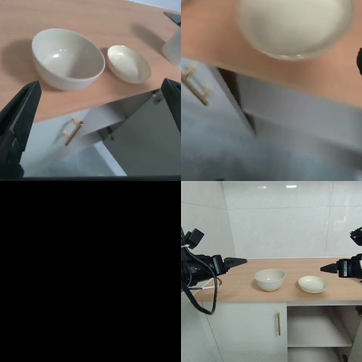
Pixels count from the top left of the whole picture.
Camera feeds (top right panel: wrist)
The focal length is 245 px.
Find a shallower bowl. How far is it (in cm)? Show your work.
Position in the image: (294, 10)
Opposite edges: (236, 13), (352, 13)
Span in the image = 352 - 236 = 116 px
Real span ≈ 14.0 cm
Depth = focal length · real span / span in the image = 245 · 14.0 / 116 = 29.6 cm
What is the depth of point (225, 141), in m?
1.032
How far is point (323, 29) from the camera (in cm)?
30.1
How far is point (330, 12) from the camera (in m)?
0.308
